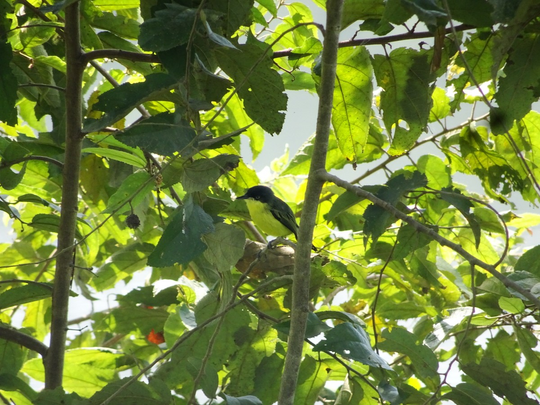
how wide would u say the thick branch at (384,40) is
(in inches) 0.3 inches
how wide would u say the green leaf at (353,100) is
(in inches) 1.6 inches
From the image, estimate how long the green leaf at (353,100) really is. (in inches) 4.6 inches
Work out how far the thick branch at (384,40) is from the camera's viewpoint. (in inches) 33.7 inches
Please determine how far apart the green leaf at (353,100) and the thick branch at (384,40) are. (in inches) 2.8 inches
